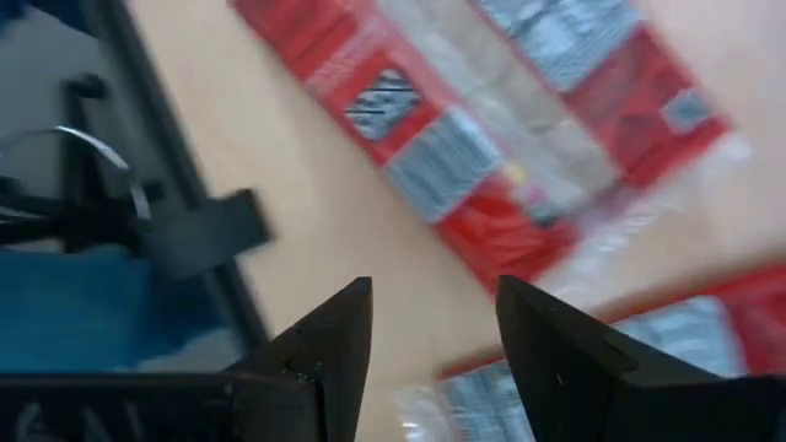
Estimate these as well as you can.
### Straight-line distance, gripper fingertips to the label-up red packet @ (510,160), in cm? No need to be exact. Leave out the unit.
6

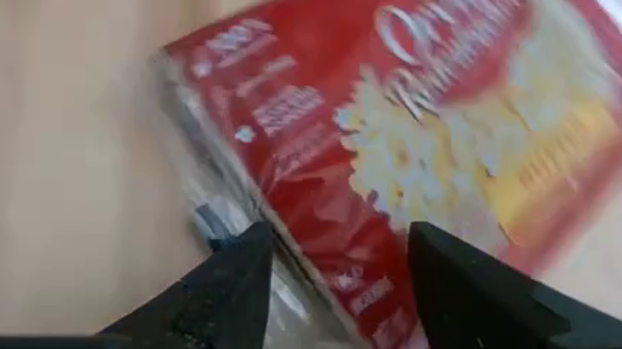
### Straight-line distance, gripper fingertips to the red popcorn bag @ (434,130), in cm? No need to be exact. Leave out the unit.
4

